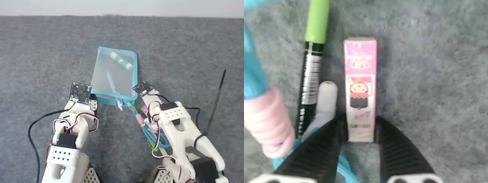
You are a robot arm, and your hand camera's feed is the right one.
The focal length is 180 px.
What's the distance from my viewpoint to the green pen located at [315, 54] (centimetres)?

10.0 cm

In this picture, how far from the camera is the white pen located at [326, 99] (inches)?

4.4 in

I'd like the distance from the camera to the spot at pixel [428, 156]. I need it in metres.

0.133 m

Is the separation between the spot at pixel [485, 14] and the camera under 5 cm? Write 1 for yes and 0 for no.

0

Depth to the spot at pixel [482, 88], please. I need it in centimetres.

11.9 cm

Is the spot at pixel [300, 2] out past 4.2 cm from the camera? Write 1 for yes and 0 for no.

1

